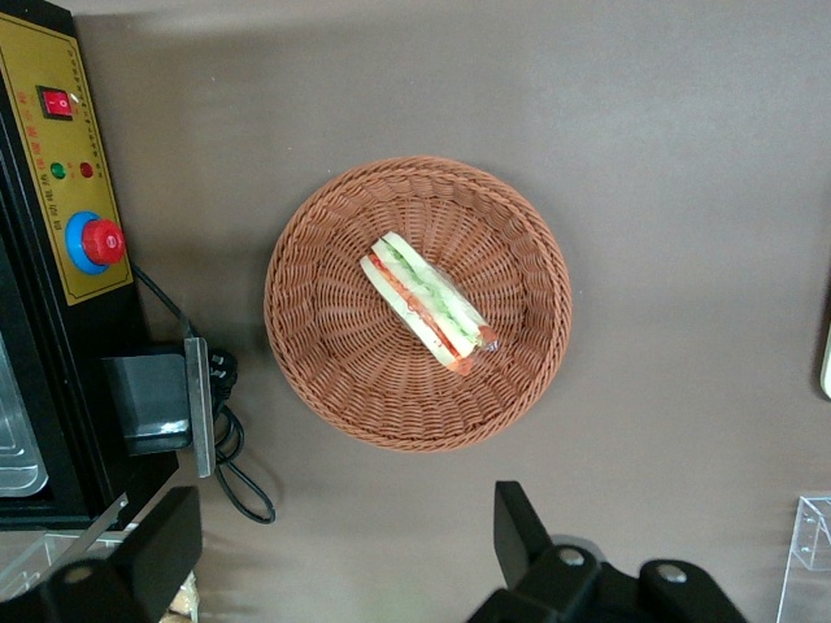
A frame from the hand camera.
Held up at the same distance, which would hide a larger area of the wall behind it, the basket seen at (326,352) or the sandwich? -> the basket
Would the gripper need to open wider for the basket seen at (326,352) than for the sandwich? -> yes
